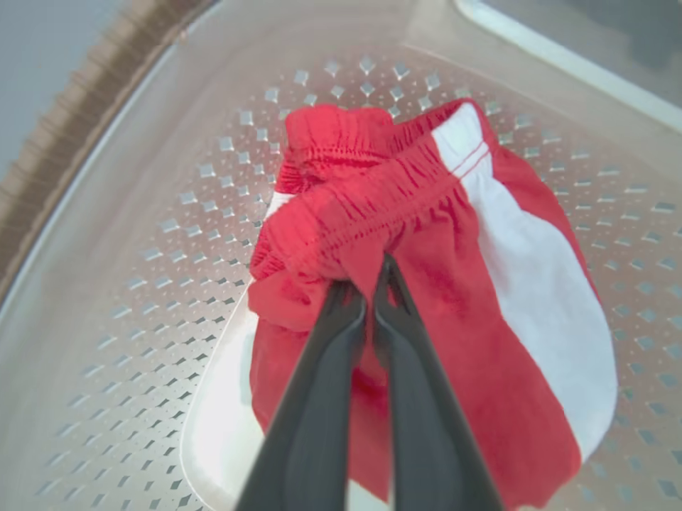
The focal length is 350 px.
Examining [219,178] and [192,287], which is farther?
[192,287]

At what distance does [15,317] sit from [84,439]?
0.076 m

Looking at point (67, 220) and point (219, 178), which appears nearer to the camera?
point (67, 220)

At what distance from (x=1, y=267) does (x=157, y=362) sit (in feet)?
0.302

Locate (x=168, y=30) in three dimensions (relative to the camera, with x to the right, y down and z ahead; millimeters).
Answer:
(-49, -64, 97)

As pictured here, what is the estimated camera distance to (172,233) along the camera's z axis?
144 millimetres

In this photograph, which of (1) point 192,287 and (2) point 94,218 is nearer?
(2) point 94,218

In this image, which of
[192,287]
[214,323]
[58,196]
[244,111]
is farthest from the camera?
[214,323]

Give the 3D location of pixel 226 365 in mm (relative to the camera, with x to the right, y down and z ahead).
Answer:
(-66, 64, 208)

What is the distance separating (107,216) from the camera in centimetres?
11.4

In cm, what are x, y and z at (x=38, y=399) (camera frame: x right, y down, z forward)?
(-10.2, 4.9, 11.9)

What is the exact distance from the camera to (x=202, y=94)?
116mm

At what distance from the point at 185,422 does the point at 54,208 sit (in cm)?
15.4

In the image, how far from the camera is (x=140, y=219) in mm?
127

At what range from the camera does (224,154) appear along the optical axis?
140 mm

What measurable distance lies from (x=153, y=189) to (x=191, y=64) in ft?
0.144

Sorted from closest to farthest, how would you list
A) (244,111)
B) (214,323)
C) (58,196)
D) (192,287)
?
(58,196) < (244,111) < (192,287) < (214,323)

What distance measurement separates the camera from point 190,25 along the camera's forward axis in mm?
99

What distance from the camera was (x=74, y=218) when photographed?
0.105 m

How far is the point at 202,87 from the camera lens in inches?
4.50

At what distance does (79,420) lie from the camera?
0.141 meters

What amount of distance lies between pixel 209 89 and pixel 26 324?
3.60 inches
